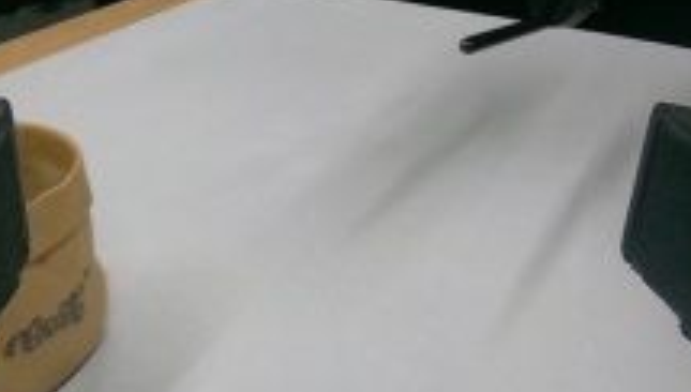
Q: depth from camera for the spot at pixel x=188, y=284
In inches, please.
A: 11.8 in
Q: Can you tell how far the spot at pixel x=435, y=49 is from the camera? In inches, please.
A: 22.6 in
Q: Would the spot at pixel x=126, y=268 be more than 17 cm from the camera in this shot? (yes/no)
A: Yes
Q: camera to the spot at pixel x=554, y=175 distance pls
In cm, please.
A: 40.3 cm
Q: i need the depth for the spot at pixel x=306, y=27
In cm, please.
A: 60.8 cm
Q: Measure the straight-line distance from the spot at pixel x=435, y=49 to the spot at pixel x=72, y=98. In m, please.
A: 0.288 m
